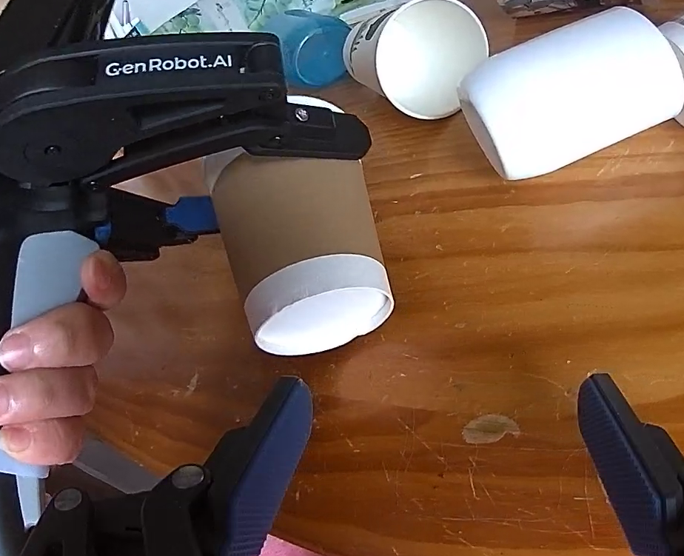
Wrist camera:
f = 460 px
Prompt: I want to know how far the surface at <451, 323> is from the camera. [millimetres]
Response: 172

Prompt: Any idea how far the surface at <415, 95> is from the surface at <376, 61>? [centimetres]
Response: 3.2

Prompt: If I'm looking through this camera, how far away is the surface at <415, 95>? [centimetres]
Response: 23.9

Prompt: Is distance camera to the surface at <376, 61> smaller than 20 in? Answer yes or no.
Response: Yes.

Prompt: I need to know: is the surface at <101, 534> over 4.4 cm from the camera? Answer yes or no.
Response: Yes.

